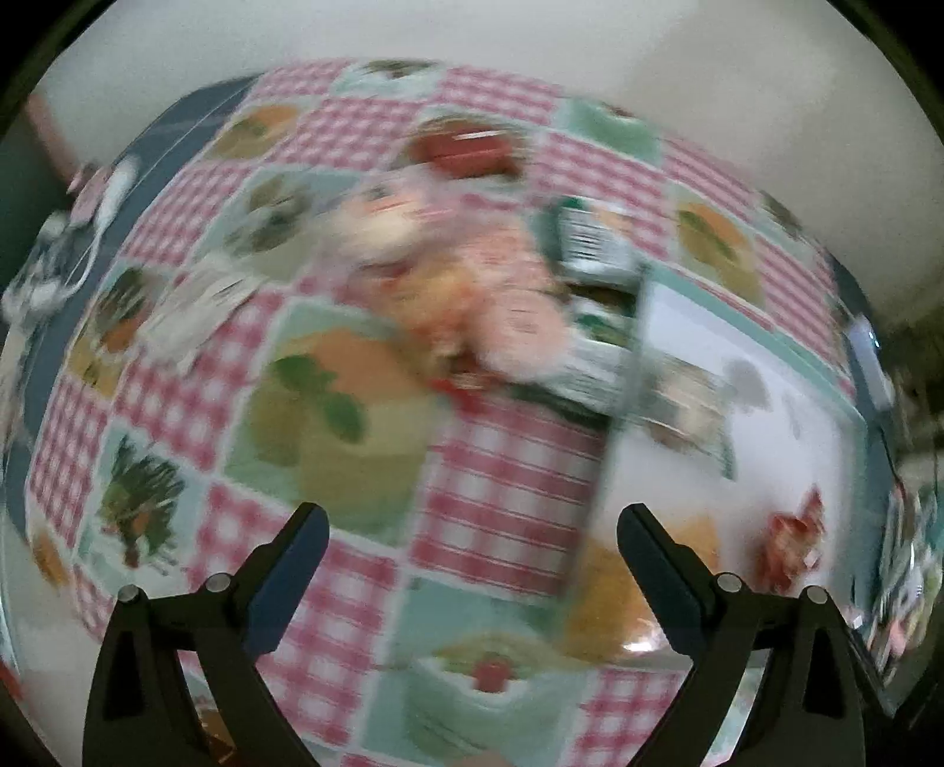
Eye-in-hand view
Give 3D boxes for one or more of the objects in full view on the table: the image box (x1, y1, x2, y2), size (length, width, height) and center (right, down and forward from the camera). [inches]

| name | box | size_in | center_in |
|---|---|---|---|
| clear plastic bag | [356, 250, 483, 384] | [3.1, 1.9, 1.4] | [-1.0, -1.6, 7.6] |
| clear plastic bag | [454, 213, 559, 293] | [3.3, 2.0, 1.5] | [0.4, -3.3, 8.3] |

